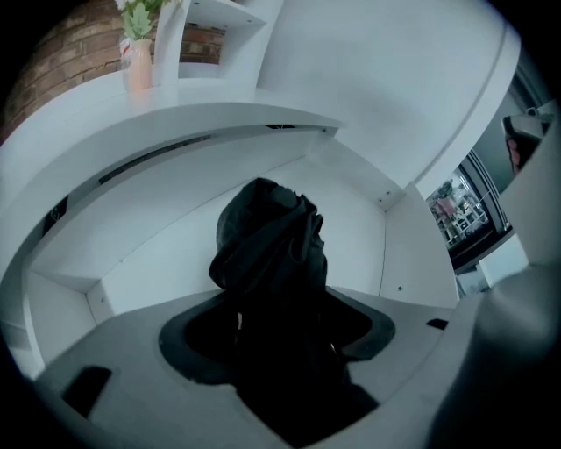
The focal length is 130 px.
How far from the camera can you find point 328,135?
324 mm

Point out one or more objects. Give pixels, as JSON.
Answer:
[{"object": "umbrella", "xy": [267, 249]}]

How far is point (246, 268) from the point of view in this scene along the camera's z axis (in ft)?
0.266
